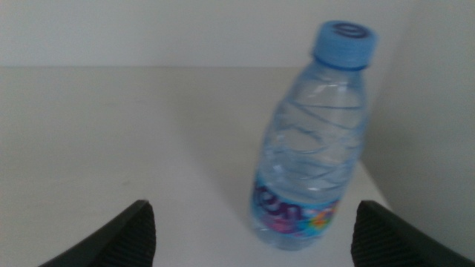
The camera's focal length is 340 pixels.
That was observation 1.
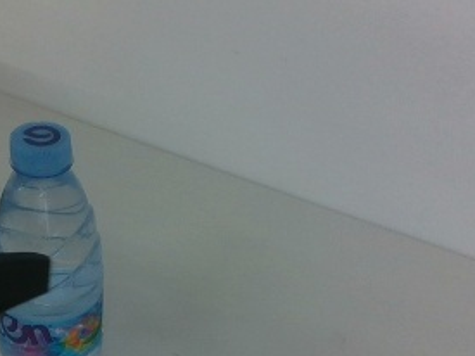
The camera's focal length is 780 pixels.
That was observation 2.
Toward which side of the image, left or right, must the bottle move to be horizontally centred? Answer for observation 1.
left
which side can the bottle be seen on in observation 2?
left
